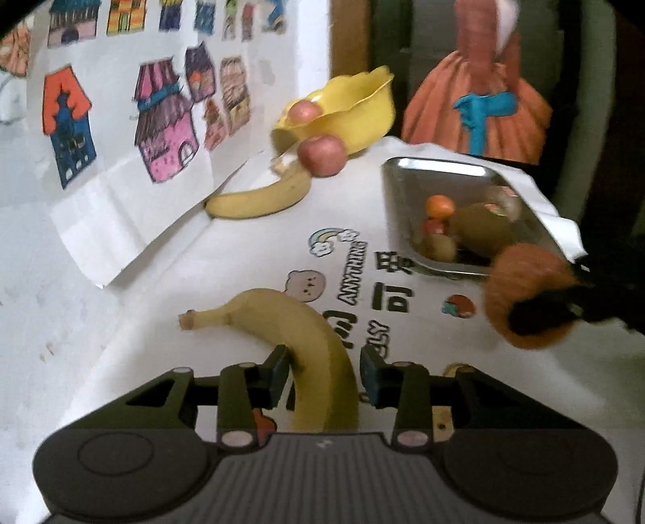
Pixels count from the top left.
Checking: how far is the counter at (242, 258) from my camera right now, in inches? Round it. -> 10
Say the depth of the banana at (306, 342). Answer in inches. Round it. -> 6
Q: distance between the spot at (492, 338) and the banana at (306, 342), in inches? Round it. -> 6
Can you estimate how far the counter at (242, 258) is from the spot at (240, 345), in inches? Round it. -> 4
